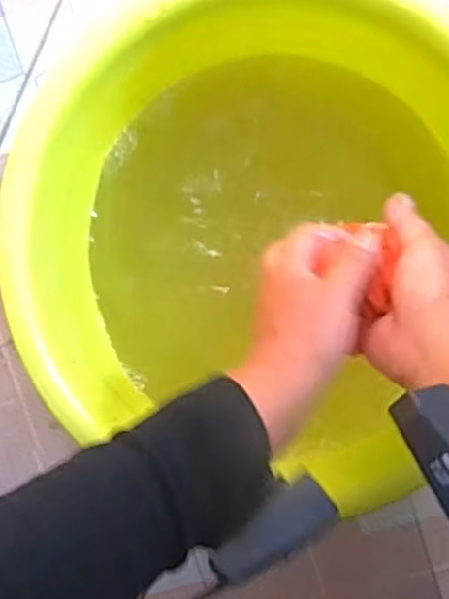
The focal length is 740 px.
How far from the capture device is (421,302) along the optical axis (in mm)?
407

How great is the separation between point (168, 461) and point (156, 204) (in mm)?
304

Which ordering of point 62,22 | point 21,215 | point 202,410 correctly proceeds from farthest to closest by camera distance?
point 62,22, point 21,215, point 202,410

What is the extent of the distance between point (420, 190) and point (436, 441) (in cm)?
28.1

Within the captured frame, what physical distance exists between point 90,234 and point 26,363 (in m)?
0.136

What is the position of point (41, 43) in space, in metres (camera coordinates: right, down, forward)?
(-0.160, -0.222, 0.678)

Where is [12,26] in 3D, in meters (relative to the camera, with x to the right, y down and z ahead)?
(-0.186, -0.236, 0.679)

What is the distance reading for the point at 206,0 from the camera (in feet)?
1.692

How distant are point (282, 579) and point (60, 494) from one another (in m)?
0.405

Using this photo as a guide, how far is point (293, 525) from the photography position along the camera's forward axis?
0.371m

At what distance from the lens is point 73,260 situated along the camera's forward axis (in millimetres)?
588

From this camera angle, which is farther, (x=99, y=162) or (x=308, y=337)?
(x=99, y=162)

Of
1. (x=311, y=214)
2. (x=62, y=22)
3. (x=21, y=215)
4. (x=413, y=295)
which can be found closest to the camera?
(x=413, y=295)

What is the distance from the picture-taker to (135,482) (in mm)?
346

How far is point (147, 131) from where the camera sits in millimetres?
602

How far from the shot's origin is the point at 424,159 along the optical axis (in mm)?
560

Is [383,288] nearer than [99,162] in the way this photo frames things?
Yes

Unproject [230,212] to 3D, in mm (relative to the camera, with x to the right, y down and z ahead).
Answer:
(5, -69, 607)

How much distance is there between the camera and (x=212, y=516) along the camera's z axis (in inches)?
14.13

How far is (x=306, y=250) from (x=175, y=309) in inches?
8.45

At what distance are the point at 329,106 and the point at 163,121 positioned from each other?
129 millimetres

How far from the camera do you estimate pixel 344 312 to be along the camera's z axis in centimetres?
41.4

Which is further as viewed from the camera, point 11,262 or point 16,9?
point 16,9
